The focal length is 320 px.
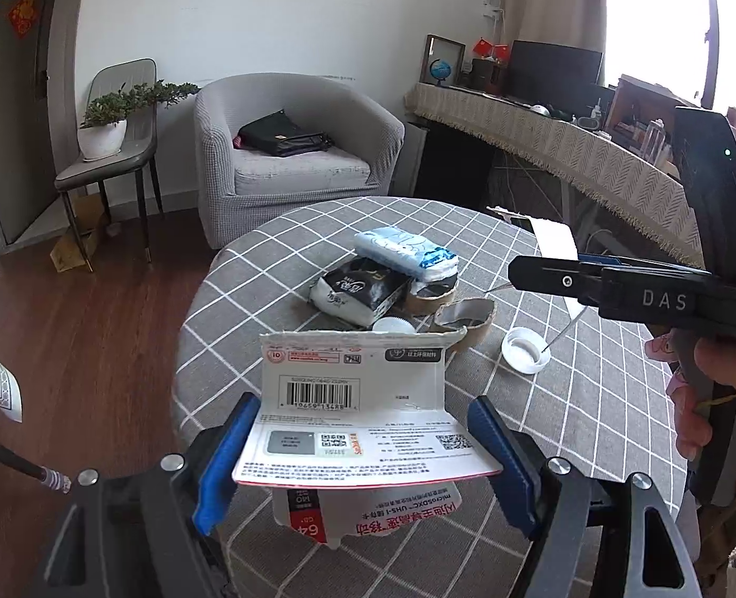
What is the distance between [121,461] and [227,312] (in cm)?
65.5

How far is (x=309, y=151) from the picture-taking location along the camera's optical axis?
1132 millimetres

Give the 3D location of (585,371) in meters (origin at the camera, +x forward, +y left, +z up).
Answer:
(0.225, -0.186, -0.059)

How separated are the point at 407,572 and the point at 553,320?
0.252 metres

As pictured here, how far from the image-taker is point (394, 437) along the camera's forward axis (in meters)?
0.096

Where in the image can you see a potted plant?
[103,128]

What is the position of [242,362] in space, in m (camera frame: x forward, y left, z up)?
(0.188, 0.078, -0.039)

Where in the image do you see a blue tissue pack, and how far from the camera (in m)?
(406, 251), 0.240 m

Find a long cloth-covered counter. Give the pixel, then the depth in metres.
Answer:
(577,143), 0.745 metres

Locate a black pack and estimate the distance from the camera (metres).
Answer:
(361, 291), 0.221 metres

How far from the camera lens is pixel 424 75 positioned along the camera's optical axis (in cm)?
140.9

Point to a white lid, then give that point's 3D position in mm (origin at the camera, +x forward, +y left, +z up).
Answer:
[525, 349], at (235, -126, -39)

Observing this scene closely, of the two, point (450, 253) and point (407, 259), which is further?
point (450, 253)

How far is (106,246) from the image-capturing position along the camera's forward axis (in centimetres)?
112.3

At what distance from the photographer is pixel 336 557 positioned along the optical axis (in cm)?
11.1

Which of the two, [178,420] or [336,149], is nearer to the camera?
[178,420]

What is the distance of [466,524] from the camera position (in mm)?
129

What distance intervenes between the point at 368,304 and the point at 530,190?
5.129ft

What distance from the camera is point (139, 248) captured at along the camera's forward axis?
3.722 feet

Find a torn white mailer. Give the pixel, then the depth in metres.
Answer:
[356,428], 0.100 metres

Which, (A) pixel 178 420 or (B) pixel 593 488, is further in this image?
(A) pixel 178 420

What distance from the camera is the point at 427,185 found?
5.169 feet

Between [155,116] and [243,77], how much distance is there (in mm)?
418
